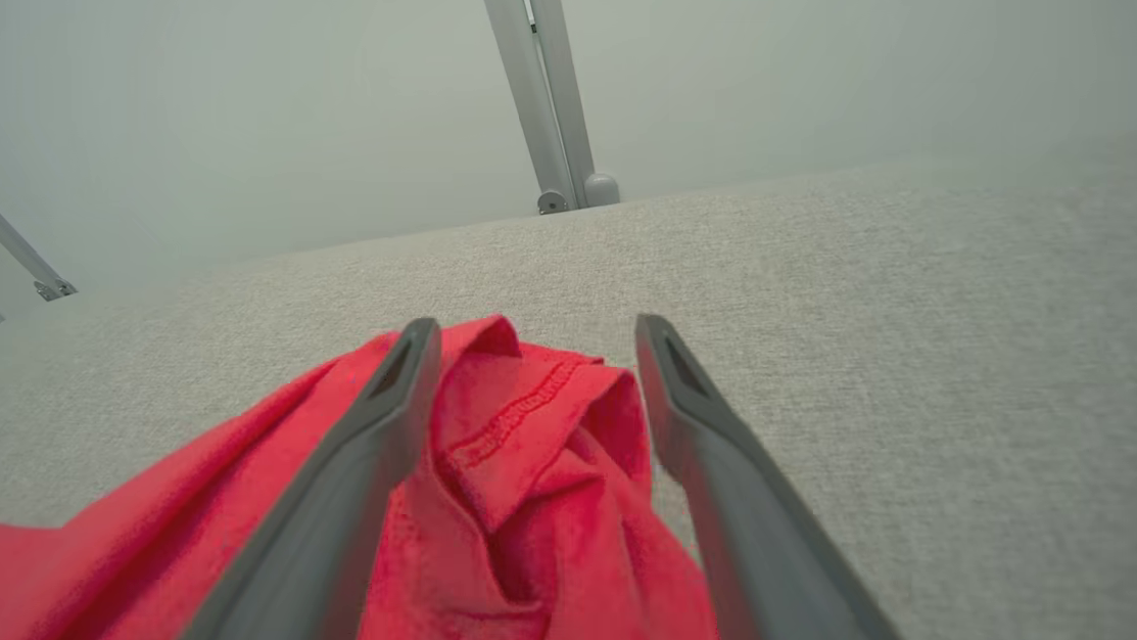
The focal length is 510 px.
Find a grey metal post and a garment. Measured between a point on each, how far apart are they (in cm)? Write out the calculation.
Grey metal post: pixel (534, 69), depth ≈ 53.3 cm
Garment: pixel (499, 498), depth ≈ 10.4 cm
Gap across the image ≈ 28.1 cm
Depth gap = 53.3 - 10.4 = 42.9 cm
Straight-line distance = sqrt(gap across the image^2 + depth gap^2) = sqrt(28.1^2 + 42.9^2) = 51.3 cm
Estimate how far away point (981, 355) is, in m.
0.151
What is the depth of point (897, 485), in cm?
12.9
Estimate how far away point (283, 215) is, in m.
0.732
